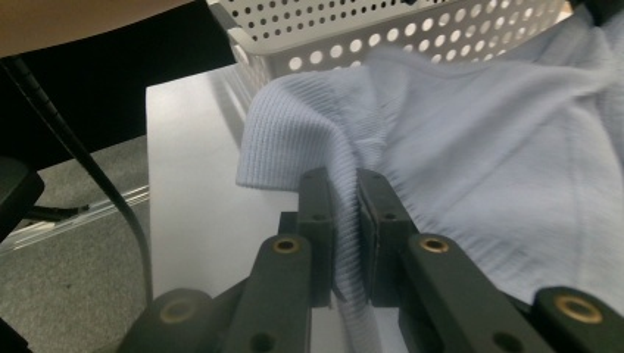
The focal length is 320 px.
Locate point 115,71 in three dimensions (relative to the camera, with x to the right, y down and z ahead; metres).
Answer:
(-0.775, -0.415, 1.256)

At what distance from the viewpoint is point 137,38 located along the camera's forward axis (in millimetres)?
1218

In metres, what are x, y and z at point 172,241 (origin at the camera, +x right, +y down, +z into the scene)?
(-0.091, 0.043, 0.209)

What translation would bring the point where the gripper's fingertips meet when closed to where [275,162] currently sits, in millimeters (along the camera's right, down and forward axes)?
(-21, -11, 1)

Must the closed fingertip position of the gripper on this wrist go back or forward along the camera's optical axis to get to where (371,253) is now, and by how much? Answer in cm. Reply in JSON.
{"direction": "back", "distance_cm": 3.3}

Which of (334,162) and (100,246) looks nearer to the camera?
(334,162)

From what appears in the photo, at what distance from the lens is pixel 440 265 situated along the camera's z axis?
64 mm

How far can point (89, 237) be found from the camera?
122.0cm

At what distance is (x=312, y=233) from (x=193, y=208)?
0.567 ft

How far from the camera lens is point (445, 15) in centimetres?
23.2

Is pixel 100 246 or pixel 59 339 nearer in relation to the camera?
pixel 59 339

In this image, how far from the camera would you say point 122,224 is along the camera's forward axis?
4.083ft

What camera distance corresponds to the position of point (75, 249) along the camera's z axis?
1.185 meters

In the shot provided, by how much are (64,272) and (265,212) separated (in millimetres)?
1270

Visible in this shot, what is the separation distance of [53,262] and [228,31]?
1336 millimetres

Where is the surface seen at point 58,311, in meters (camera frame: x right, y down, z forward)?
(-0.809, 0.432, 1.014)

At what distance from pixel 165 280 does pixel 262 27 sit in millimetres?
309

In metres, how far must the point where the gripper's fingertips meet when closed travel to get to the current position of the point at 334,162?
0.012

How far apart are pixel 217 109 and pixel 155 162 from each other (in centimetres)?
8.4

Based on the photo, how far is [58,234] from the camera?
4.117 feet

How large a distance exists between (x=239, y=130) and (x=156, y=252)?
12.9 cm

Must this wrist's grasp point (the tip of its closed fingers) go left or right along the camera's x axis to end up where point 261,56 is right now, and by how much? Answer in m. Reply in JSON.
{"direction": "left", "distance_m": 0.042}

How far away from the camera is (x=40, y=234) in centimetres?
126.7

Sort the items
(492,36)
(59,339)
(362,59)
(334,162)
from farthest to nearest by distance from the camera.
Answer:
(59,339), (492,36), (362,59), (334,162)

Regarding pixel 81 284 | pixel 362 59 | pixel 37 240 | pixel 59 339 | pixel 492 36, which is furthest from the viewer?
pixel 37 240

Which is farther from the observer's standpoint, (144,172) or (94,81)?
(144,172)

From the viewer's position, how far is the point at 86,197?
1397 millimetres
